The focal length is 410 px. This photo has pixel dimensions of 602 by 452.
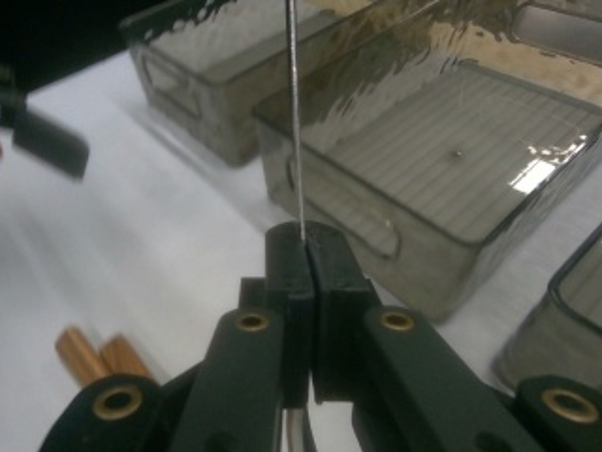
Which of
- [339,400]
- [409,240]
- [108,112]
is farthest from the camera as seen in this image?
[108,112]

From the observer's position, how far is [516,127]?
1.121ft

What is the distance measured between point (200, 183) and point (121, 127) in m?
0.120

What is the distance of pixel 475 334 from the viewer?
23.3cm

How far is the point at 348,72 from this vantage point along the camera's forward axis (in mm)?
294

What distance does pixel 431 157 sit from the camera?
323 millimetres

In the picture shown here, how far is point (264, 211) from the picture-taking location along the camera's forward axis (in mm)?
296

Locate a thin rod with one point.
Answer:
(294, 113)

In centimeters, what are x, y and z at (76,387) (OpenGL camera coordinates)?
(-12.5, -9.0, -21.7)

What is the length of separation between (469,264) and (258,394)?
0.517 feet

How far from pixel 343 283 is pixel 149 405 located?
0.134 feet

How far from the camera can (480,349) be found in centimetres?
22.7

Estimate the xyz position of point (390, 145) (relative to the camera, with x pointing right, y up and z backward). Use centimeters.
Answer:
(7.0, 6.4, -33.3)

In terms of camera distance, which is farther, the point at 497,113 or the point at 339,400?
the point at 497,113

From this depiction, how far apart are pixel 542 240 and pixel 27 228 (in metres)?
0.362

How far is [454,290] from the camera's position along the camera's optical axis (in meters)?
0.208

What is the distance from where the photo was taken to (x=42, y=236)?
0.288 m

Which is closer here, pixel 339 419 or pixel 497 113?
pixel 339 419
